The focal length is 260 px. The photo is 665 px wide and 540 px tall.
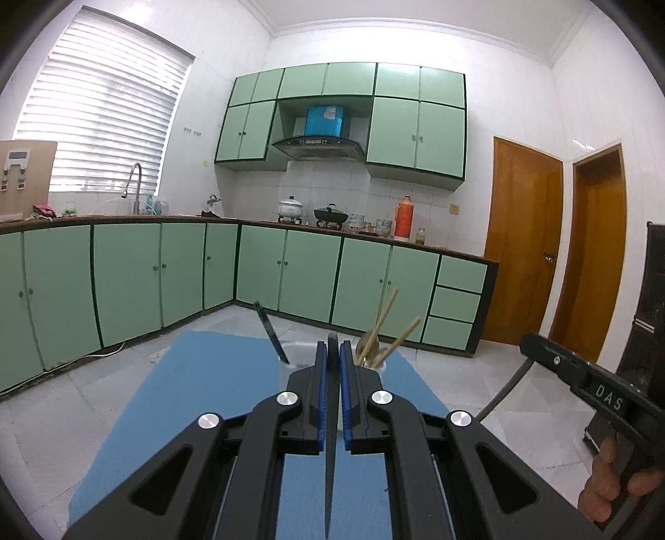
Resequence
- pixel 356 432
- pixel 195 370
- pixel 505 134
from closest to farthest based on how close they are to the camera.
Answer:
pixel 356 432
pixel 195 370
pixel 505 134

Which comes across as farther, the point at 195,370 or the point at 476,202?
the point at 476,202

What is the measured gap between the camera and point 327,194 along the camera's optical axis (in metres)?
2.386

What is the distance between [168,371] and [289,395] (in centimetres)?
46.2

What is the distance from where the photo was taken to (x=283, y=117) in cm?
210.8

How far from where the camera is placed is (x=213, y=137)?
2.077 metres

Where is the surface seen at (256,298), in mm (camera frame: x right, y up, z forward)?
(-668, -136, 2189)

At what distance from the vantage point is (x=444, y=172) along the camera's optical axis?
167.0 cm

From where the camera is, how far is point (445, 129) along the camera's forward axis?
1590 mm

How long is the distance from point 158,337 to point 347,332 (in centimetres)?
142.2

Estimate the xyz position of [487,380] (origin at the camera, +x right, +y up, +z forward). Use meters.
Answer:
(1.070, -0.677, 1.430)

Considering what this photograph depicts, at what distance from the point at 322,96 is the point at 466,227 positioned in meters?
1.758

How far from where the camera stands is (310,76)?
5.846 ft

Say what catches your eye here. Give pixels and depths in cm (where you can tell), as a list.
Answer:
- slim black utensil [331, 436]
- blue mat [200, 399]: 35.8 cm
- orange flask [402, 216]: 178.3 cm

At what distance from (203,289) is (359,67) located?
2.320 meters

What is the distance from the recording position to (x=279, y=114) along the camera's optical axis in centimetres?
203.2

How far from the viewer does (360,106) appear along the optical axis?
6.219 feet
